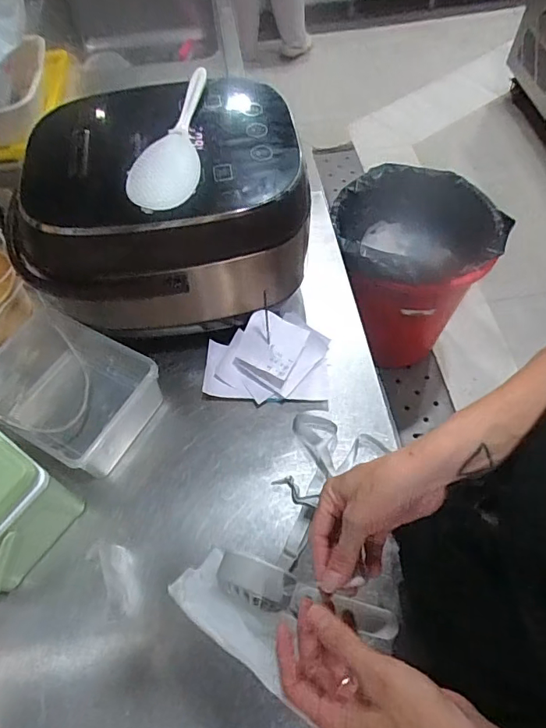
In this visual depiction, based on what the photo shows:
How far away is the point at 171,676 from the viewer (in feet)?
1.630

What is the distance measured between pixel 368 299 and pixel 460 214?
42.3 cm

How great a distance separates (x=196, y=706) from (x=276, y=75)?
2744 millimetres

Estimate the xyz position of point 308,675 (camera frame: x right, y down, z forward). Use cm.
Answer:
(2.9, 25.5, 38.3)

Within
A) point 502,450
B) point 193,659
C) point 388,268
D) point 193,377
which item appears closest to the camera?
point 502,450

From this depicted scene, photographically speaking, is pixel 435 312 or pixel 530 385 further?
pixel 435 312

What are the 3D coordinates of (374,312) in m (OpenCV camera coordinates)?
(0.269, -0.136, 1.250)

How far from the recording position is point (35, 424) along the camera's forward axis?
0.656 metres

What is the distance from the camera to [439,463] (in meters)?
0.387

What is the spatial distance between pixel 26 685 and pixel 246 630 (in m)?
0.269

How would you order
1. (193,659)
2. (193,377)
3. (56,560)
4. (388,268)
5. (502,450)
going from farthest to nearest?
(388,268) > (193,377) > (56,560) > (193,659) > (502,450)

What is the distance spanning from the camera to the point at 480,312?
1635 mm

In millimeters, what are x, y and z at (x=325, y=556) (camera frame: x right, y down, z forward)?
(47, 172, 417)

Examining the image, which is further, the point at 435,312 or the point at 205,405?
the point at 435,312

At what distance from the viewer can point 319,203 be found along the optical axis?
0.817m

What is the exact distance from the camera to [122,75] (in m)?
1.248

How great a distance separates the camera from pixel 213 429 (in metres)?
0.621

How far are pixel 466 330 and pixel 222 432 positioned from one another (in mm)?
1229

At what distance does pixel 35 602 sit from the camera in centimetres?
54.6

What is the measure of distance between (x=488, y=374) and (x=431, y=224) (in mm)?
520

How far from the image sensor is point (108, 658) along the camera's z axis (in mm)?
517

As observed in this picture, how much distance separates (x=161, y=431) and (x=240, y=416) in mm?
110

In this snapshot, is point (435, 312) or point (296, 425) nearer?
point (296, 425)
